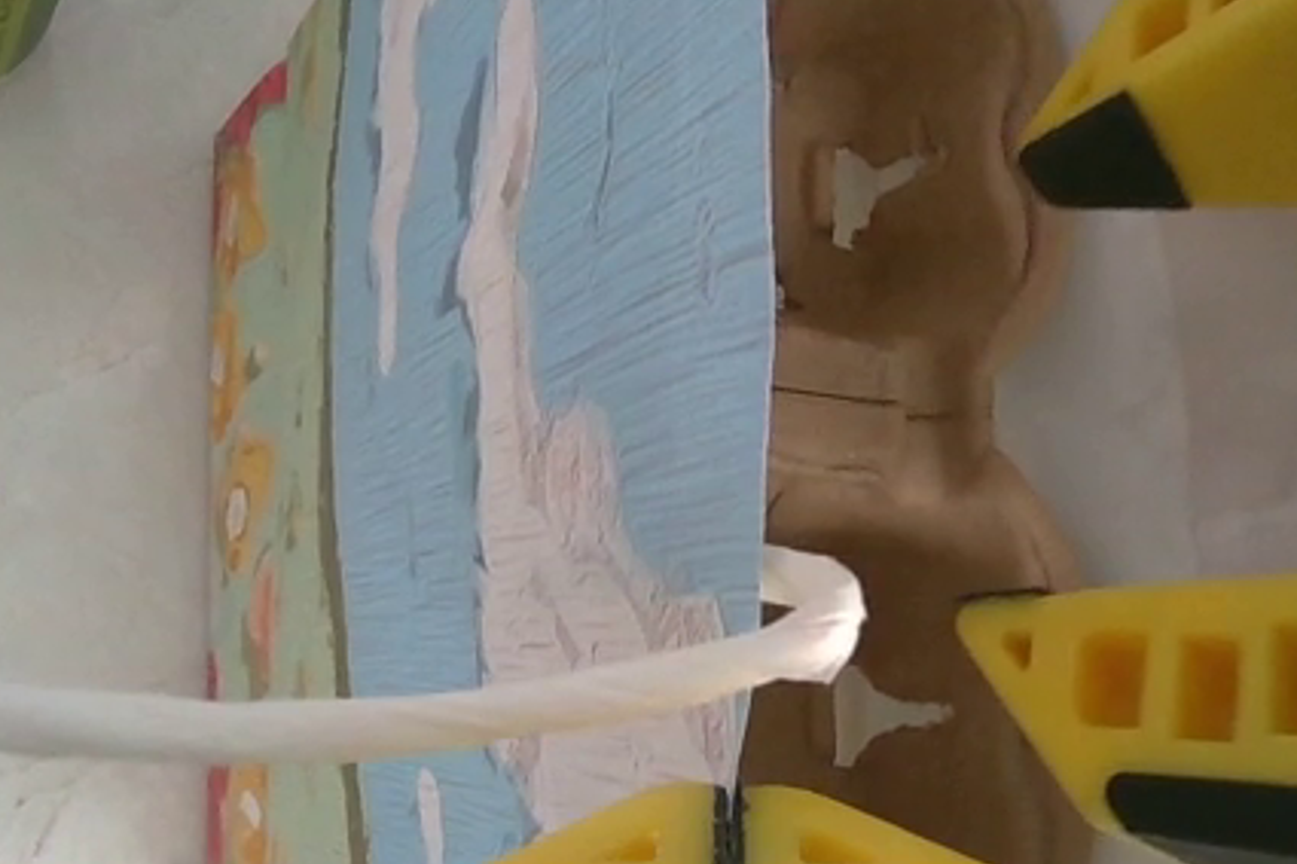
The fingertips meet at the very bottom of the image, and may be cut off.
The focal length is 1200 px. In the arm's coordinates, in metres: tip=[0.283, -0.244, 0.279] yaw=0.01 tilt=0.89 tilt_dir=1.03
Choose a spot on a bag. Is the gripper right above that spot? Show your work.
Bag: pixel (572, 245)
Going straight down, the gripper lands at: (173, 775)
Offset right in the picture ≈ -0.004 m
Offset up in the picture ≈ 0.057 m
Picture right, in the arm's axes = (cos(yaw), sin(yaw)) = (cos(0.01), sin(0.01)) = (1.000, 0.010)
Picture up, in the arm's axes = (-sin(yaw), cos(yaw)) = (-0.010, 1.000)
Move = offset right × picture right + offset up × picture up = -0.004 × (1.000, 0.010) + 0.057 × (-0.010, 1.000) = (-0.005, 0.057) m
Goal = tip + move = (0.283, -0.244) + (-0.005, 0.057) = (0.278, -0.187) m
Distance to move = √((-0.005)² + 0.057²) = 0.057 m
Lined up (within 0.02 m)? 0.057 ≥ 0.02, so no
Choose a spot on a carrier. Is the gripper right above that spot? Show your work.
Carrier: pixel (907, 337)
Going straight down, the gripper lands at: (173, 775)
Offset right in the picture ≈ 0.088 m
Offset up in the picture ≈ 0.078 m
Picture right, in the arm's axes = (cos(yaw), sin(yaw)) = (cos(0.01), sin(0.01)) = (1.000, 0.010)
Picture up, in the arm's axes = (-sin(yaw), cos(yaw)) = (-0.010, 1.000)
Move = offset right × picture right + offset up × picture up = 0.088 × (1.000, 0.010) + 0.078 × (-0.010, 1.000) = (0.087, 0.079) m
Goal = tip + move = (0.283, -0.244) + (0.087, 0.079) = (0.370, -0.165) m
Distance to move = √(0.087² + 0.079²) = 0.118 m
Lined up (within 0.02 m)? 0.118 ≥ 0.02, so no
